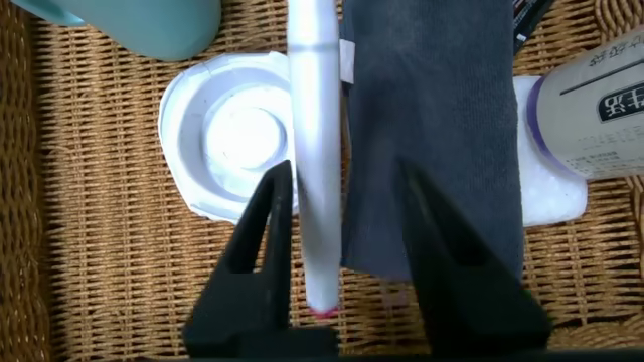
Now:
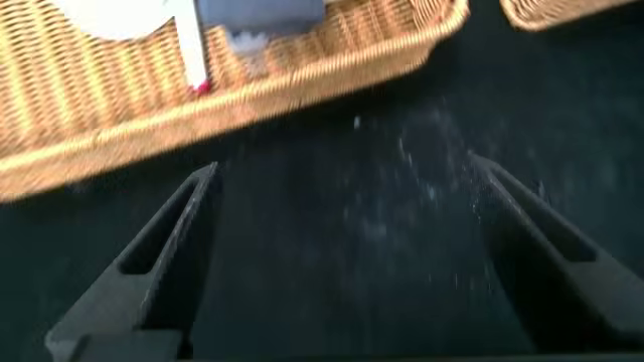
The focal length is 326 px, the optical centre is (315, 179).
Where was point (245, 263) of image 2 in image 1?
out of view
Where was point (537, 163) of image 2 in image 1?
out of view
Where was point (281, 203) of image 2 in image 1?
out of view
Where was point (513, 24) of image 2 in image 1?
out of view
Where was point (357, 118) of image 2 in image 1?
out of view
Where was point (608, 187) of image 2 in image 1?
out of view
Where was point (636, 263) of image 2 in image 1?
out of view
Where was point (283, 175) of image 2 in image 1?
out of view
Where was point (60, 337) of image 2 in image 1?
on the gripper
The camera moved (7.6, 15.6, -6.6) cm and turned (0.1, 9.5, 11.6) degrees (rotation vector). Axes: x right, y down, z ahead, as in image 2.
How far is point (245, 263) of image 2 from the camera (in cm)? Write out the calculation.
Same point in image 1: out of view, so can't triangulate
Depth ≈ 26.9 cm
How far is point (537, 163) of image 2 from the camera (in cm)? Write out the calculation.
Same point in image 1: out of view, so can't triangulate
Depth ≈ 29.4 cm
